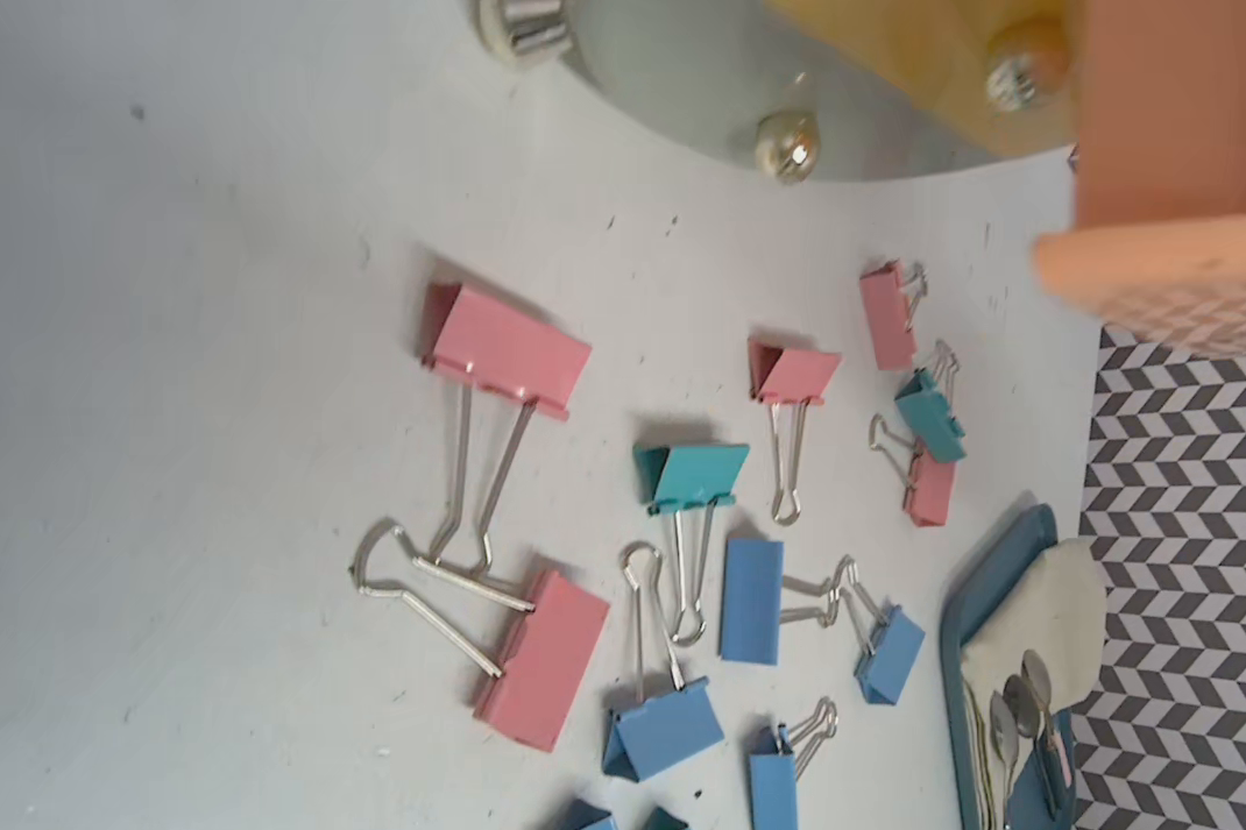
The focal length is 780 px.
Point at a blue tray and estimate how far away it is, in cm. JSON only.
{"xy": [984, 586], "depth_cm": 58.3}
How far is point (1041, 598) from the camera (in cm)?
63.5
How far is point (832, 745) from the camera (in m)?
0.433
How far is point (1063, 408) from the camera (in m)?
0.746
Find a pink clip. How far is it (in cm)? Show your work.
Pixel: (495, 348)
Endpoints: (486, 390), (516, 310)
Span in the image = √((516 - 486)² + (390 - 310)²) = 85 px
True span ≈ 2.5 cm
Distance from the camera = focal length · true span / span in the image = 780 · 2.5 / 85 = 22.9 cm
